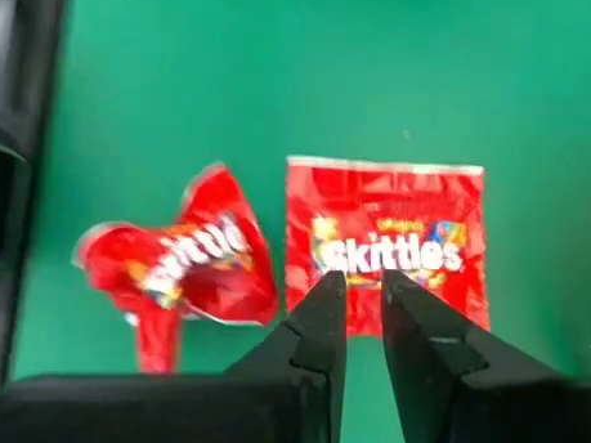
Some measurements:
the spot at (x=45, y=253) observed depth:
17 centimeters
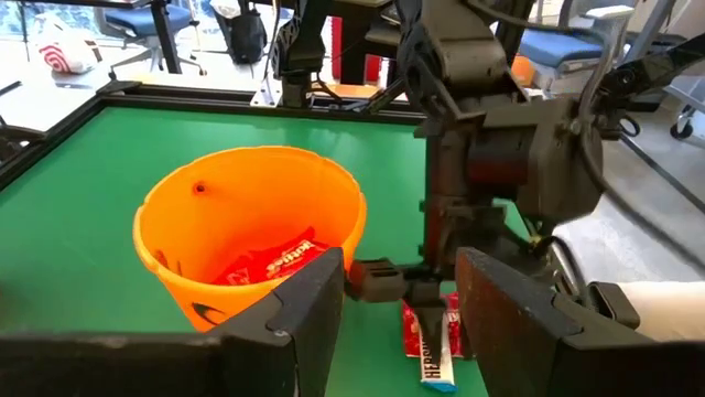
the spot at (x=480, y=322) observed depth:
8 centimeters
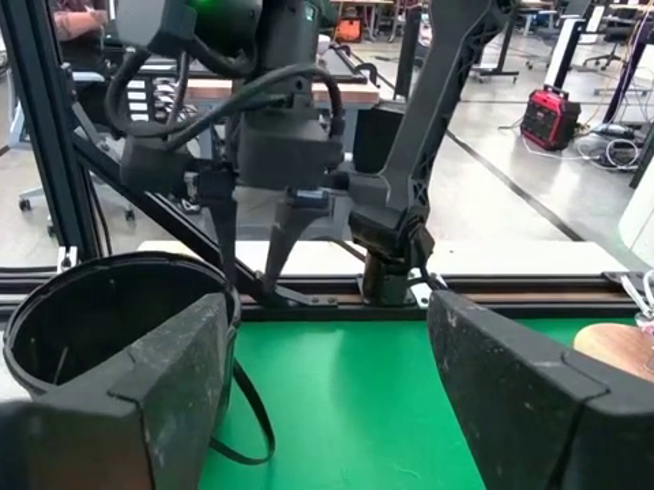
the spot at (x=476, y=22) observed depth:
43 centimeters
